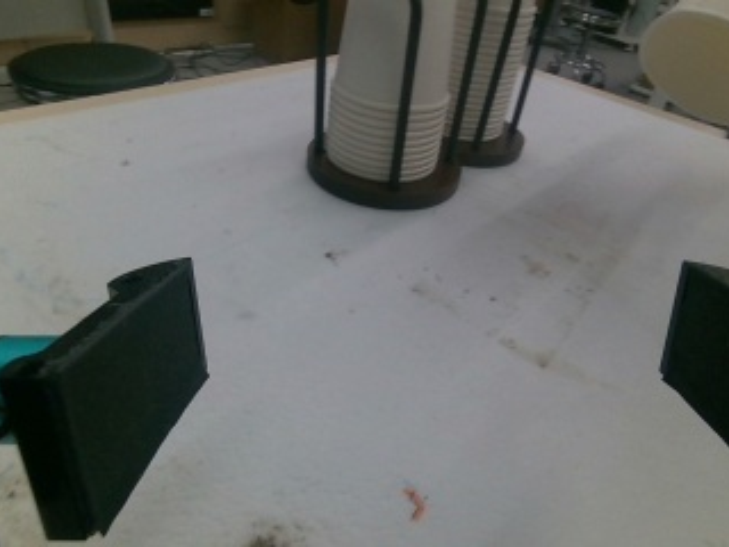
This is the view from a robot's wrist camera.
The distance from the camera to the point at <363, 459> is 0.173 metres.
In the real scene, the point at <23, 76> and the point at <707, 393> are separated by 1.211 metres, point to point.
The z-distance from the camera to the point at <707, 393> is 0.081 metres.
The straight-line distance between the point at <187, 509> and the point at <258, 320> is 0.086 metres.
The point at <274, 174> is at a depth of 0.331 metres.
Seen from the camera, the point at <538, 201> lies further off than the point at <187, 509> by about 0.193 metres.
